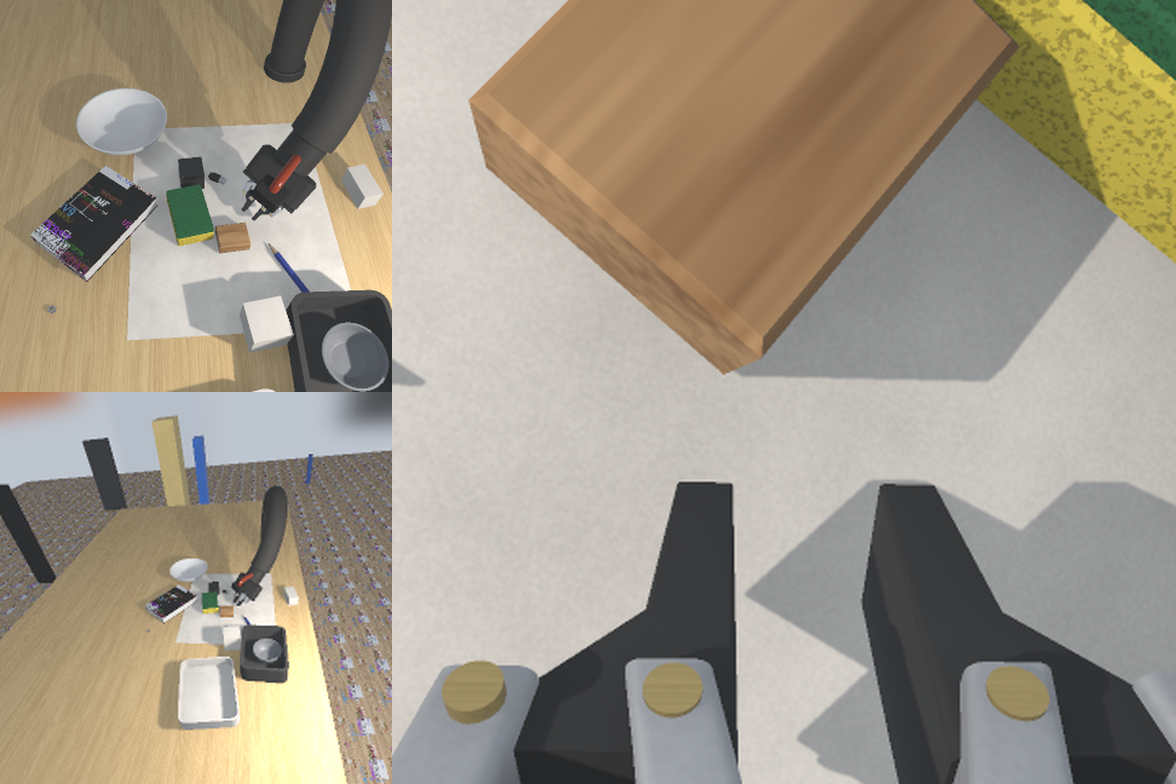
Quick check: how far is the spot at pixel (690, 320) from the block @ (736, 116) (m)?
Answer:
around 0.023 meters
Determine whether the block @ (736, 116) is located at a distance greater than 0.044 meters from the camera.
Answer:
yes
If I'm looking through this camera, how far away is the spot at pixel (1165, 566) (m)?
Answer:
around 0.119 meters
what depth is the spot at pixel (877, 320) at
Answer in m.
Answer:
around 0.109 meters
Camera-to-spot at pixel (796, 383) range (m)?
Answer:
around 0.105 meters
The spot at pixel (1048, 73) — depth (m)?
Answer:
around 0.102 meters
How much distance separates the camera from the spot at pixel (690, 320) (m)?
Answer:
around 0.089 meters
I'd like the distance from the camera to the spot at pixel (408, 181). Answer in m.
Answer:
around 0.093 meters
